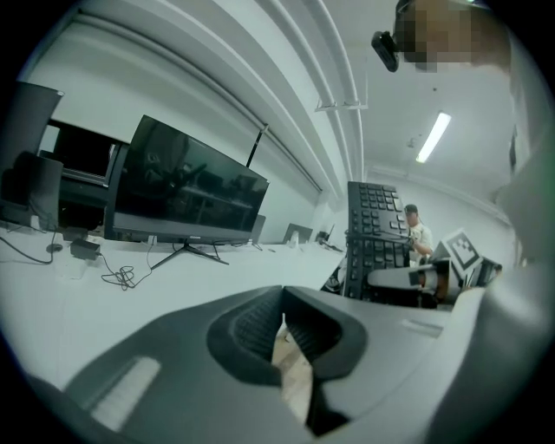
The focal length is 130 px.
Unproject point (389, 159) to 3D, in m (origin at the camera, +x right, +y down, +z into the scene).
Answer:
(2.417, -1.392, 2.215)

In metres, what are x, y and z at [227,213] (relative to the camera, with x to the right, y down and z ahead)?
(-0.249, -0.040, 0.595)

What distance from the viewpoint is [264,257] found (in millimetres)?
886

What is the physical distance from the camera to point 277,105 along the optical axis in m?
0.846

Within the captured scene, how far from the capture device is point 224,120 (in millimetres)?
784

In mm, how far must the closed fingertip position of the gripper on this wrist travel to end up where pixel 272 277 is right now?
584

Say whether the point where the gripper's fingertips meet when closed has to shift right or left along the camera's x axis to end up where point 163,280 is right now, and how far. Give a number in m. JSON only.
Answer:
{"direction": "left", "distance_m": 0.387}

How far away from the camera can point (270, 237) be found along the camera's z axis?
163.5 centimetres

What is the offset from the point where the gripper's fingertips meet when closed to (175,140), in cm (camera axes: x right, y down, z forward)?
(-35.5, -32.4, 21.5)

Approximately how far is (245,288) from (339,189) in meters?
2.720

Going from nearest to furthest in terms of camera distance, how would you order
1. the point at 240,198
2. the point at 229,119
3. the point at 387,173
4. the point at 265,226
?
the point at 240,198 → the point at 229,119 → the point at 265,226 → the point at 387,173

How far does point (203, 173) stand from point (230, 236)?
1.093 ft

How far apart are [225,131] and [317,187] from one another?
71.99 inches

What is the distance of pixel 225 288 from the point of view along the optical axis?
1.414 ft

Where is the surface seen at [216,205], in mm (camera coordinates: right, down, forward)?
(-279, -71, 538)

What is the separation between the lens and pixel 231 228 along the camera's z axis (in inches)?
25.34

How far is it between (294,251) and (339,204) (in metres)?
2.265

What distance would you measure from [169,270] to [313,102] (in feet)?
5.500

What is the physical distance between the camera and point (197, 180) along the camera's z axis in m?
0.437

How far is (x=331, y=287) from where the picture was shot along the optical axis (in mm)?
1298

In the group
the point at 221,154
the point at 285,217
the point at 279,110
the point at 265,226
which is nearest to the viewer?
the point at 221,154

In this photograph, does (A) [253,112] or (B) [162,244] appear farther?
(A) [253,112]

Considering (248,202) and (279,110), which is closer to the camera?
(248,202)

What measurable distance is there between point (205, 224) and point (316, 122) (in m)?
1.399

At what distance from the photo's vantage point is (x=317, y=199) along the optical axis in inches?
98.04

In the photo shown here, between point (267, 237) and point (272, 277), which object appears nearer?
point (272, 277)

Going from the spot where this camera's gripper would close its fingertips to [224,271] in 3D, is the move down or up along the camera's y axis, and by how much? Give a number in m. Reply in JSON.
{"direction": "down", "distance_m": 0.167}
